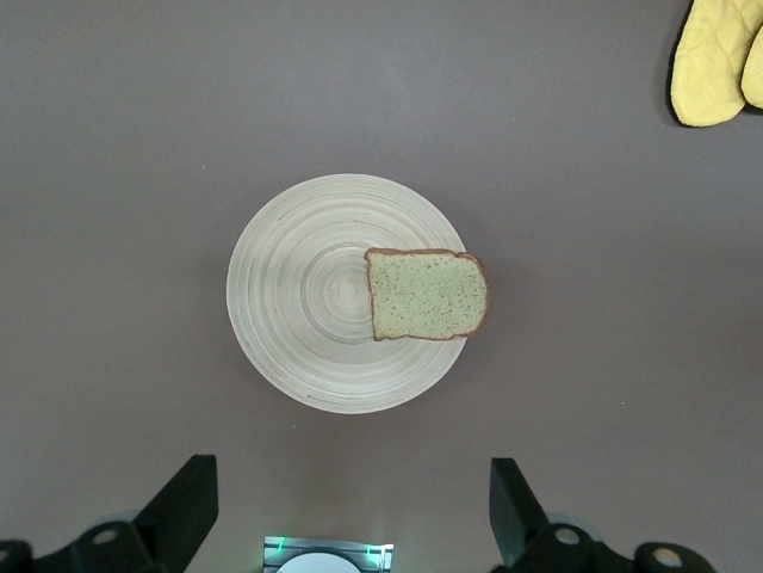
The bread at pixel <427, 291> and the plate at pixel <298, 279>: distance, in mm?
161 millimetres.
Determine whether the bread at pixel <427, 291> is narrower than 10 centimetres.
No.
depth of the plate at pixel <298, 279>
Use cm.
58 centimetres.
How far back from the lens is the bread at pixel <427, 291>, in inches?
21 inches.
